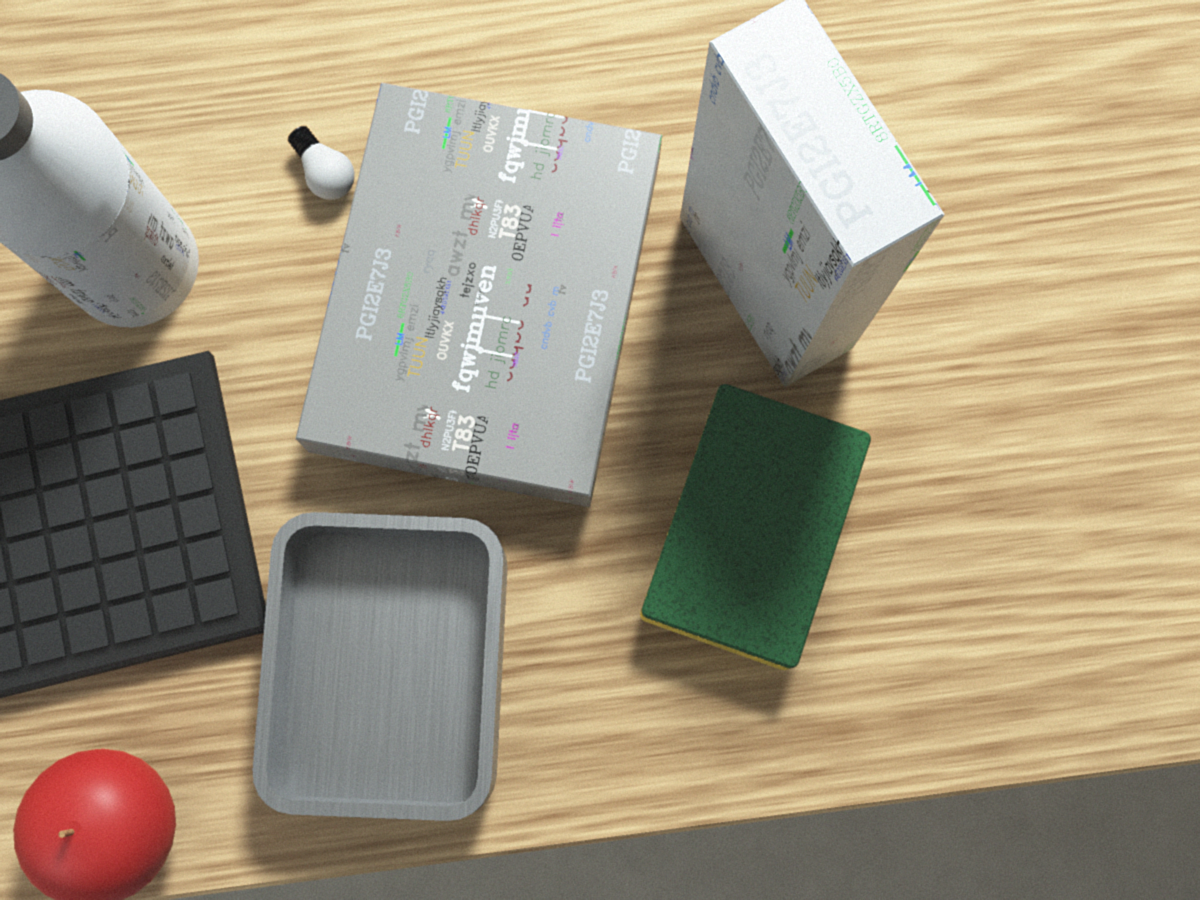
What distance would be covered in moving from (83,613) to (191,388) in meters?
0.109

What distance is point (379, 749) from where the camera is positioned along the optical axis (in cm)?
63.3

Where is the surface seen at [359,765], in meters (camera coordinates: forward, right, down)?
(0.632, -0.105, 0.138)

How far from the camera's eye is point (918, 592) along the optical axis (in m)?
0.650

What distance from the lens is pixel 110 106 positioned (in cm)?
69.1

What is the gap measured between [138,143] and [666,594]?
13.00 inches

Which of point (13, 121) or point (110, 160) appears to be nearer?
point (13, 121)

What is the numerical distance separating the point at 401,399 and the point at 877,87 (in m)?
0.275

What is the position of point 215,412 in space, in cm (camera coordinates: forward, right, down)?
(64.9, -17.3, -1.7)

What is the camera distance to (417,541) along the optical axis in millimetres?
650

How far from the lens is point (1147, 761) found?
636 millimetres

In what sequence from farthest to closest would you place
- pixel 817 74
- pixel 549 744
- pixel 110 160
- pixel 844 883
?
pixel 844 883 → pixel 549 744 → pixel 110 160 → pixel 817 74

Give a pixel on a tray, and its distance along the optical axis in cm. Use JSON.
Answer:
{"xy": [381, 667], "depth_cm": 63.9}

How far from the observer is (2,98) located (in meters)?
0.506

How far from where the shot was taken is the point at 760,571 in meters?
0.623

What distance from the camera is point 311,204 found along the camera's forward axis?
26.87 inches

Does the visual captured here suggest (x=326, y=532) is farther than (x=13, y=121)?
Yes

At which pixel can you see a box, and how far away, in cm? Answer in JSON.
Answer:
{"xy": [799, 191], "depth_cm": 50.1}

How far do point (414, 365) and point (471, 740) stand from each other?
0.545ft
